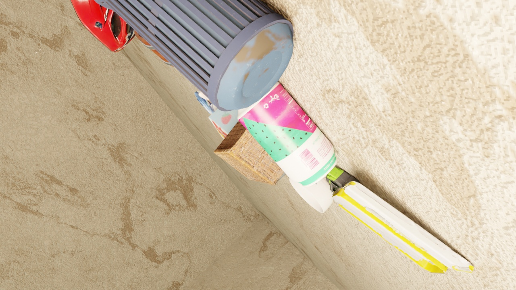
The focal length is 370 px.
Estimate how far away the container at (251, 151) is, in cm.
77.7
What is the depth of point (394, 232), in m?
0.565
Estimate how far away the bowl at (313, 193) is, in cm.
80.5
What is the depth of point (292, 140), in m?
0.554
